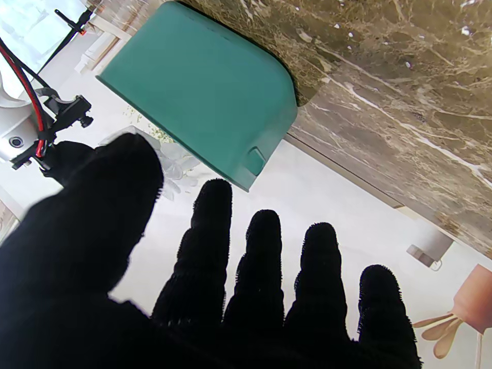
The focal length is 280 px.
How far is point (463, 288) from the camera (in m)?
0.500
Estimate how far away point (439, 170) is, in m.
0.308
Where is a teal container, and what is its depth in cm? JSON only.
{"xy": [196, 77], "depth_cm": 33.0}
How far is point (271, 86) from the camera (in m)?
0.318
